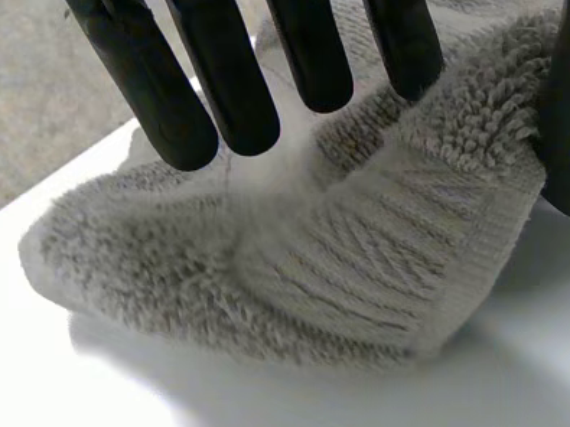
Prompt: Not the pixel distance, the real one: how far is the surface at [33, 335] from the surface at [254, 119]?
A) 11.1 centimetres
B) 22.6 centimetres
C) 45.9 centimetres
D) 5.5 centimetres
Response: B

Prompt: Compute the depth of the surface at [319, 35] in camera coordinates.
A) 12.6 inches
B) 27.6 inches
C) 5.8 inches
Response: C

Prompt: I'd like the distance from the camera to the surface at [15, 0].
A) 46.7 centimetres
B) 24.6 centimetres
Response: A

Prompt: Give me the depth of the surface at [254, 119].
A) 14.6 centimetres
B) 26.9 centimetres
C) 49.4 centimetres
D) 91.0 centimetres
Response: A

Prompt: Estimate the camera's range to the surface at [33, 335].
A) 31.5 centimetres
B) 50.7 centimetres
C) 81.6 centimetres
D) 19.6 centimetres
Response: A

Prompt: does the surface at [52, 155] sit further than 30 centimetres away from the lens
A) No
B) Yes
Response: B

